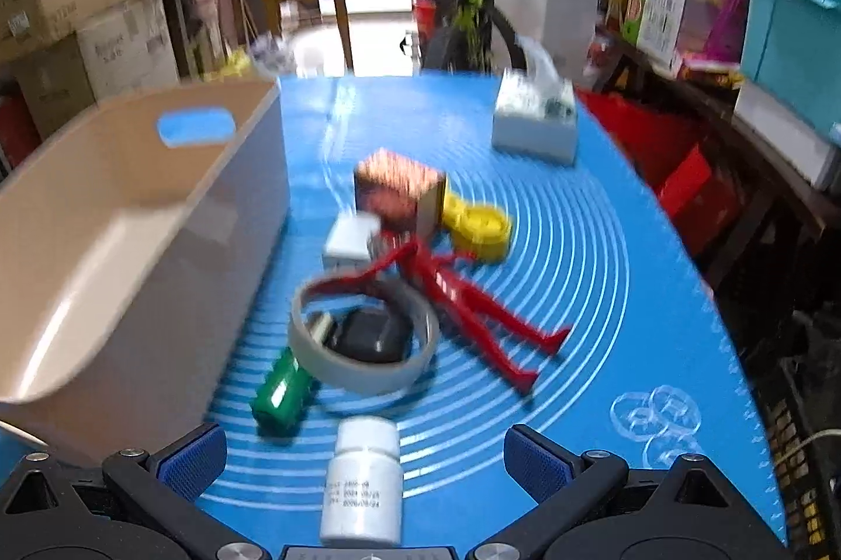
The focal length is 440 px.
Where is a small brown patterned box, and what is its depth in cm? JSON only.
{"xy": [394, 187], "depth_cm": 29.3}
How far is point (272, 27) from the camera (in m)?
1.633
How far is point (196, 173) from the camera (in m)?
0.362
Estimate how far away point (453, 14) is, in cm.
85.5
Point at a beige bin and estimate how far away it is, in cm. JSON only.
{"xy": [86, 309], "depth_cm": 29.7}
